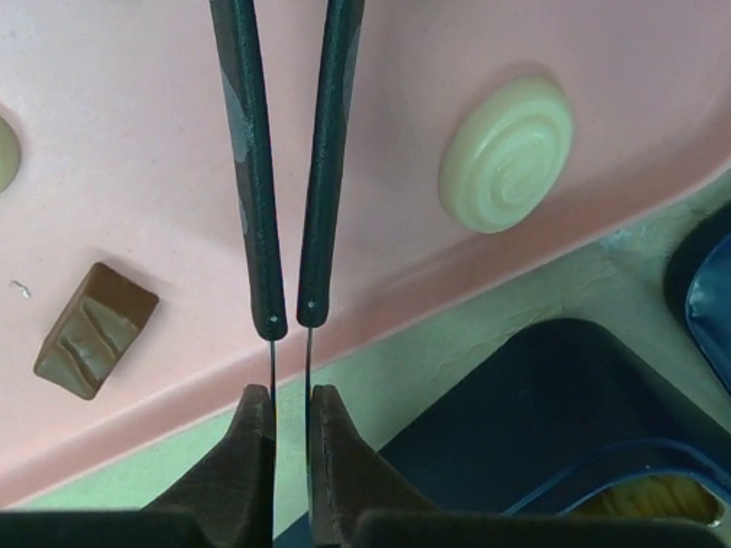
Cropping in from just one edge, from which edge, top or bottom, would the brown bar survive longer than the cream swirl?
top
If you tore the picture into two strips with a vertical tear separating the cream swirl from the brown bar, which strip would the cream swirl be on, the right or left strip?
right
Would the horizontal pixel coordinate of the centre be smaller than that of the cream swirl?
yes
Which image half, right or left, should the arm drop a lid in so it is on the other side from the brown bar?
right
